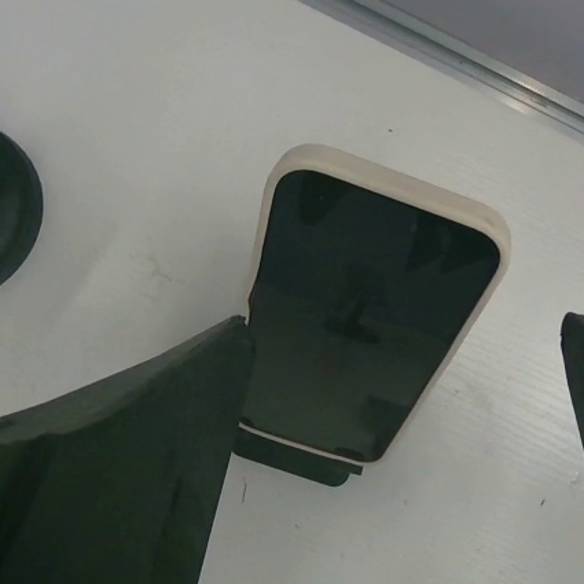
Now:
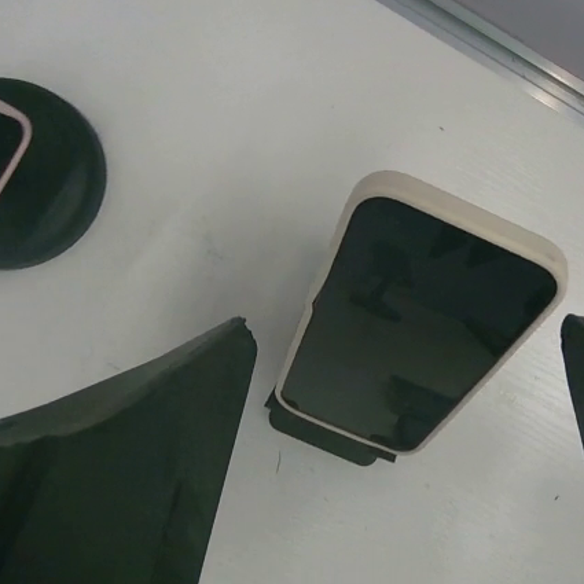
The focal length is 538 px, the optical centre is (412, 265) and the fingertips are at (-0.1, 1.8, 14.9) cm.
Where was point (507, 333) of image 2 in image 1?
[459, 319]
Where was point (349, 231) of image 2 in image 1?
[276, 212]
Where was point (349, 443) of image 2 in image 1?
[313, 459]
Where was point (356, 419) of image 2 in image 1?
[320, 435]
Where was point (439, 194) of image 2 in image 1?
[366, 165]
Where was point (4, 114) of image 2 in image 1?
out of view
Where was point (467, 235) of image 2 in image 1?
[402, 208]
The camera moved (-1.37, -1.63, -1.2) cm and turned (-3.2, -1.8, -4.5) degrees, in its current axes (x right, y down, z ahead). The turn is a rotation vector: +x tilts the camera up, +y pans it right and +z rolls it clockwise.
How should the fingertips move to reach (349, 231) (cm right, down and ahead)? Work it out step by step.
Match in image 1: (276, 212)
Lens distortion: small
With the camera's turn undone = (276, 212) rotated by (3.2, 1.8, 4.5) degrees = (299, 172)
Disparity in y = 172 - 231 = -59 px
Pixels from centre = 172 - 265 = -93 px
Depth = (focal length * move down - pixels from centre * move ahead) / disparity = (538 * (-1.63) - (-93) * (-1.2)) / (-59) = (-876.94 - 111.6) / (-59) = -988.54 / (-59) = 16.8 cm
Right of the camera = (x - centre x) * depth / focal length = (349 - 412) * 16.8 / 538 = -2.0 cm
Down from the camera = (y - centre y) * depth / focal length = (231 - 265) * 16.8 / 538 = -1.1 cm
From the fingertips = (right, down, depth) - fingertips = (-2.0, -1.1, 16.8) - (-0.1, 1.8, 14.9) = (-1.9, -2.9, 1.9) cm
Between the fingers? no
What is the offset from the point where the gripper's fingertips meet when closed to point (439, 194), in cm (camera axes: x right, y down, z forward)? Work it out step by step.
Match in image 1: (366, 165)
Lens distortion: small
With the camera's turn undone = (366, 165) rotated by (3.2, 1.8, 4.5) degrees = (392, 131)
Disparity in y = 131 - 194 = -63 px
Pixels from centre = 131 - 265 = -134 px
Depth = (focal length * move down - pixels from centre * move ahead) / disparity = (538 * (-1.63) - (-134) * (-1.2)) / (-63) = (-876.94 - 160.8) / (-63) = -1037.74 / (-63) = 16.5 cm
Right of the camera = (x - centre x) * depth / focal length = (439 - 412) * 16.5 / 538 = 0.8 cm
Down from the camera = (y - centre y) * depth / focal length = (194 - 265) * 16.5 / 538 = -2.2 cm
From the fingertips = (right, down, depth) - fingertips = (0.8, -2.2, 16.5) - (-0.1, 1.8, 14.9) = (0.9, -4.0, 1.6) cm
Between the fingers? no
